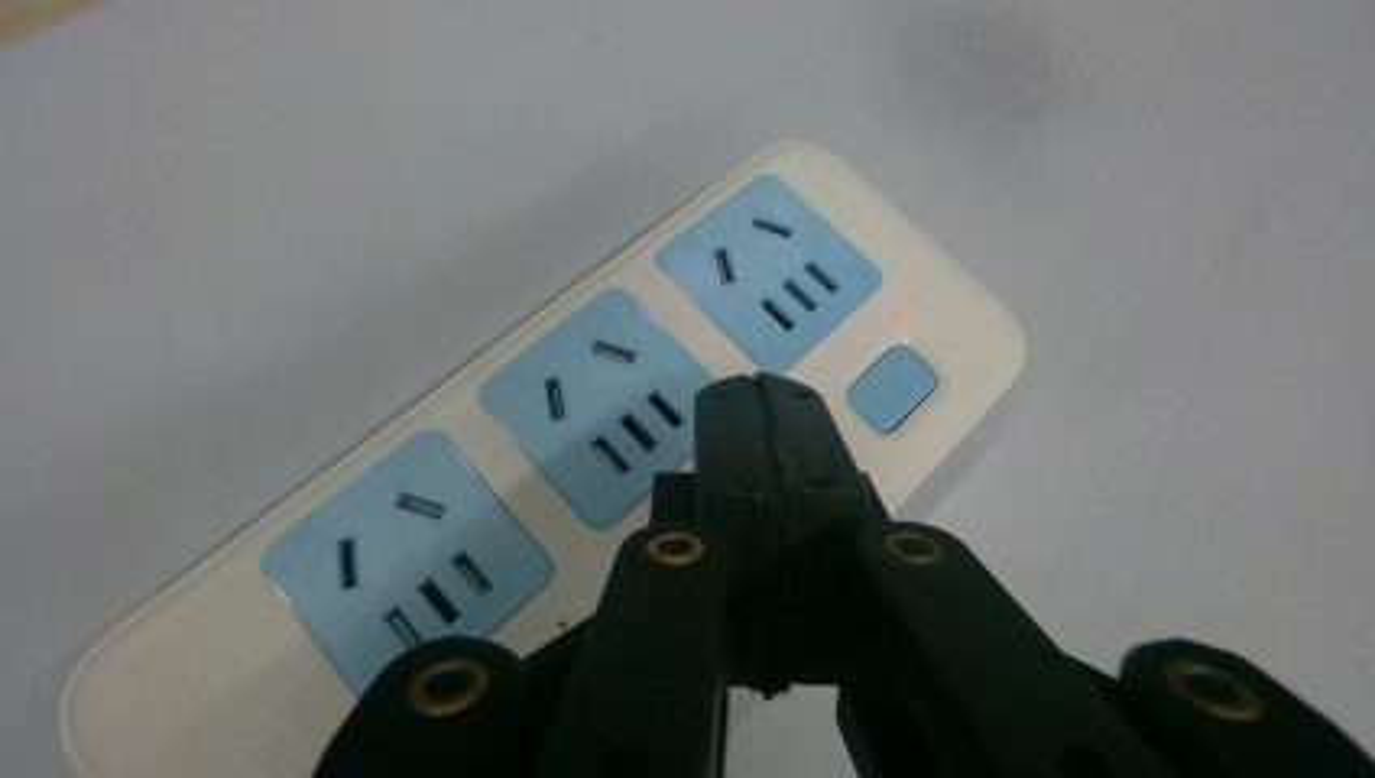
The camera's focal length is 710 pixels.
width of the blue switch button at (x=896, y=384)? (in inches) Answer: Somewhere near 0.4 in.
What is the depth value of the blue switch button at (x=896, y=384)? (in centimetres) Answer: I'd say 13.3 cm.
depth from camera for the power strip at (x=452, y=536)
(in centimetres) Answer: Roughly 11.4 cm from the viewpoint.
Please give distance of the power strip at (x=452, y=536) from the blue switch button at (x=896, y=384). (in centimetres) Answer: About 8.4 cm, straight-line.
